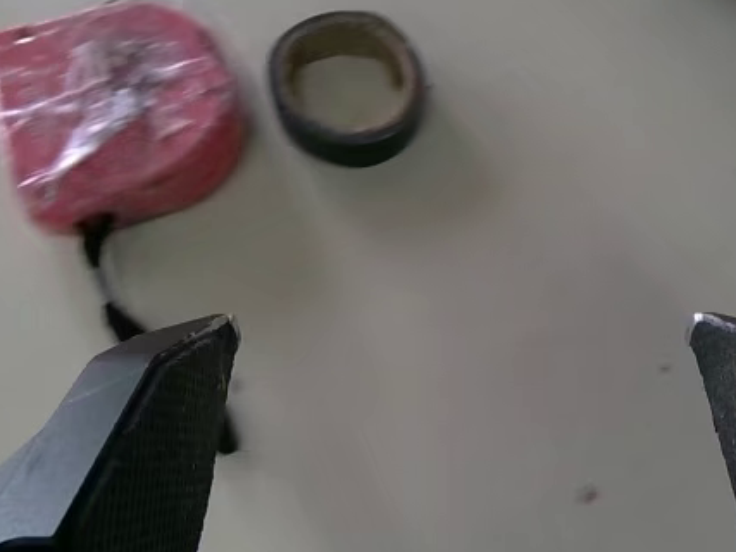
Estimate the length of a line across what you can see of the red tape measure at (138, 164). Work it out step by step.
Physical size ≈ 5.4 cm
Edges: (18, 196), (243, 137)
Apparent size = √((243 − 18)² + (196 − 137)²) = 233 px
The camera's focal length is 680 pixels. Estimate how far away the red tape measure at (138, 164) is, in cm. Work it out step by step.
Distance from the camera = focal length × physical size ÷ apparent size = 680 × 5.4 ÷ 233 = 15.8 cm
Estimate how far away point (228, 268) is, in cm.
16.6
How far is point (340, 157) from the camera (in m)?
0.176
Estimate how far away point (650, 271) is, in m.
0.168
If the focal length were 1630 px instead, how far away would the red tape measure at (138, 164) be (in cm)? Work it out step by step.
Distance from the camera = focal length × physical size ÷ apparent size = 1630 × 5.4 ÷ 233 = 37.8 cm
